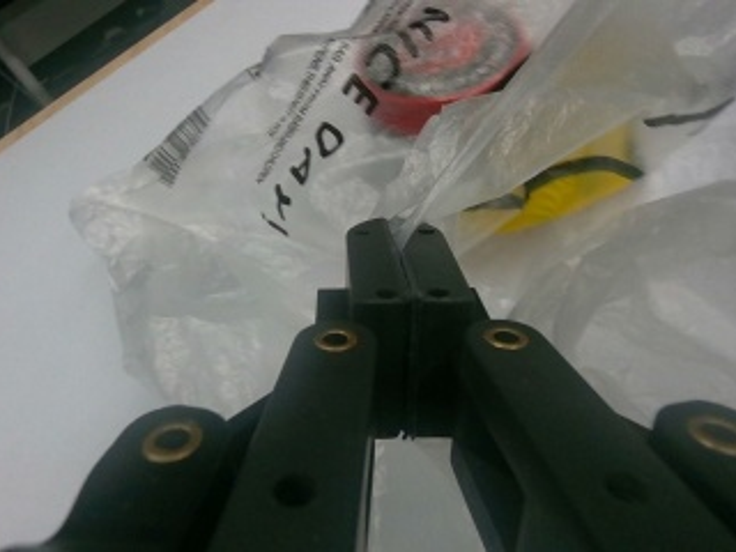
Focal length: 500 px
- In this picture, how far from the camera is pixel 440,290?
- about 89 millimetres
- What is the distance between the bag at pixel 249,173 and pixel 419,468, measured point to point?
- about 135 millimetres
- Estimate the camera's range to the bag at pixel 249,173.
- about 211 millimetres
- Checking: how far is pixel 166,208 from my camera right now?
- about 219 millimetres
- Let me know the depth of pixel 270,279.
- about 211 millimetres
